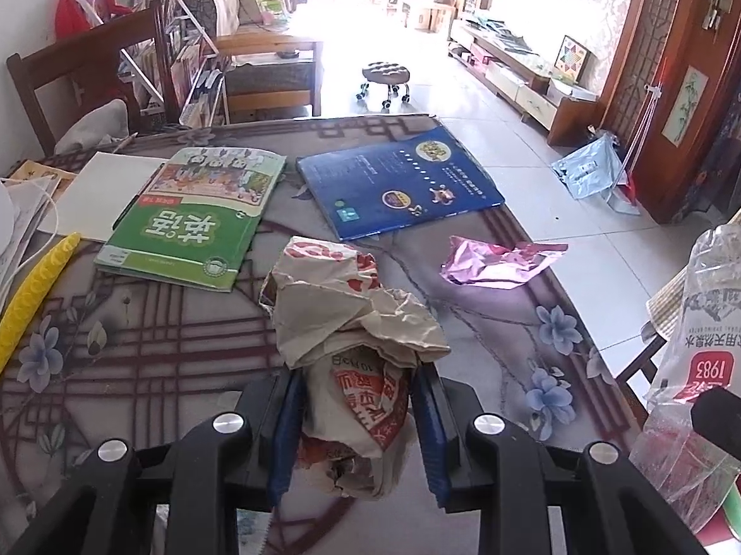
(1) Shove the yellow ridged strip away from the crumpled paper wrapper seen at [353, 330]: does it go right or left in this picture?
Solution: left
(2) Comparing closeness to the camera, which of these claims is a mistake: the crinkled pink foil wrapper seen at [498, 261] is nearer or the crumpled paper wrapper seen at [353, 330] is nearer?
Solution: the crinkled pink foil wrapper is nearer
(3) For a time-of-flight sensor at the lens, would the blue book seen at [397, 185] or the crumpled paper wrapper seen at [353, 330] return its echo earlier? Answer the blue book seen at [397, 185] or the crumpled paper wrapper seen at [353, 330].
Solution: the crumpled paper wrapper
(4) With pixel x growing to the right, is the x of the crumpled paper wrapper seen at [353, 330] minus the x of the crinkled pink foil wrapper seen at [498, 261] positive or negative?
Solution: negative
(5) Suppose the frame were flipped horizontally; would the yellow ridged strip then be leftward of the blue book seen at [397, 185]?
Solution: no
